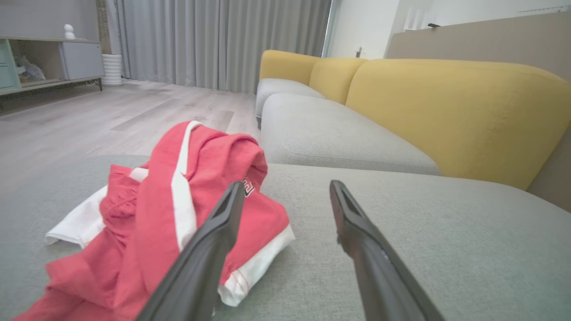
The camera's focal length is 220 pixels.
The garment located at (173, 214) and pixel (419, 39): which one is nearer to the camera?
The garment located at (173, 214)
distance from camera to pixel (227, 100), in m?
2.773 metres
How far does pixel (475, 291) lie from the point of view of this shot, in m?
0.214 metres
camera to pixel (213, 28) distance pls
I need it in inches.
120.3 inches
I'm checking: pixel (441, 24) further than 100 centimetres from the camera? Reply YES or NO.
YES
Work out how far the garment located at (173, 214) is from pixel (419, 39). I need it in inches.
69.6 inches
